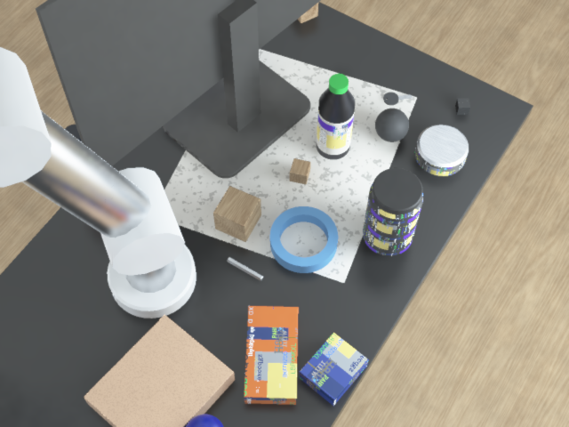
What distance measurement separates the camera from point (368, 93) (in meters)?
1.541

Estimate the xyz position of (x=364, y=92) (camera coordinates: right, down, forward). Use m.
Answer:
(0.141, -0.211, 1.542)

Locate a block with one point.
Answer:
[300, 171]

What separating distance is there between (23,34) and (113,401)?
5.510 feet

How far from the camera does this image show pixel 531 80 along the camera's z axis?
2.532 metres

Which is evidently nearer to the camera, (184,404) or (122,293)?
(184,404)

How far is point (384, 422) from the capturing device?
203.6 cm

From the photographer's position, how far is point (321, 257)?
53.35 inches

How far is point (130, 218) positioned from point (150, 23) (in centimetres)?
25.9

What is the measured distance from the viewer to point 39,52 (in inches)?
101.41

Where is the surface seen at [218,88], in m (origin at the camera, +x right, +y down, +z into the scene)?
(-0.115, -0.218, 1.533)

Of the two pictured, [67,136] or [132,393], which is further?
[132,393]

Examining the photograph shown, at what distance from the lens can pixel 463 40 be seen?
2605 millimetres

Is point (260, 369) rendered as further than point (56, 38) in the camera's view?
Yes

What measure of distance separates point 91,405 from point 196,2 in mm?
582

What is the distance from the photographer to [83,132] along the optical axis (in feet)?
3.929

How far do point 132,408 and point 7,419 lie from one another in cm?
18.6

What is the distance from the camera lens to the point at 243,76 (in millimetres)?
1380
